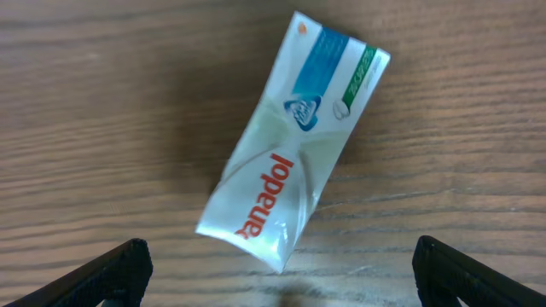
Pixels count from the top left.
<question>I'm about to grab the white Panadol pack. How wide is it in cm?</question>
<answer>4.7 cm</answer>
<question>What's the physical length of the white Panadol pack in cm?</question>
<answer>11.7 cm</answer>
